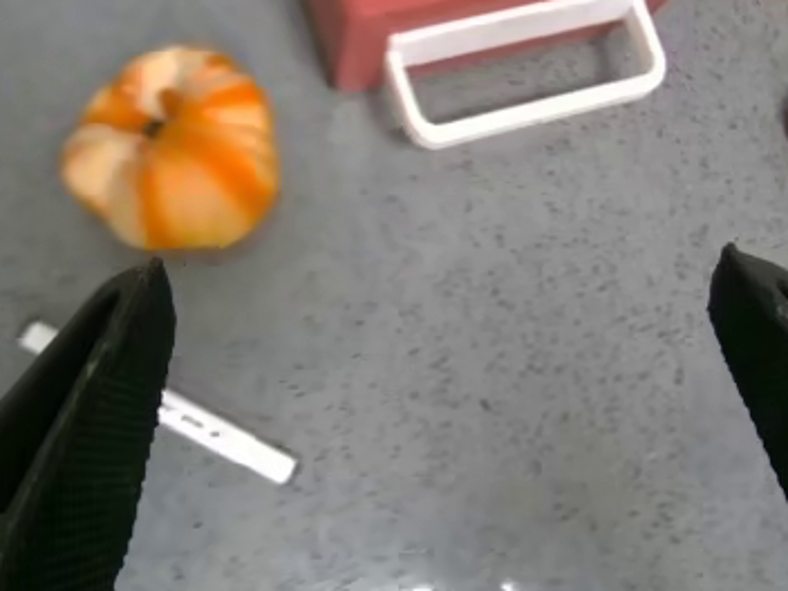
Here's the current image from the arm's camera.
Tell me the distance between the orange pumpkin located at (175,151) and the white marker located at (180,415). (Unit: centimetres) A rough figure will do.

That's roughly 12 cm.

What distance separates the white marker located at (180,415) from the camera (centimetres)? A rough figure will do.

It's about 35 cm away.

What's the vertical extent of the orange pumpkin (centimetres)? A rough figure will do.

It stands 5 cm high.

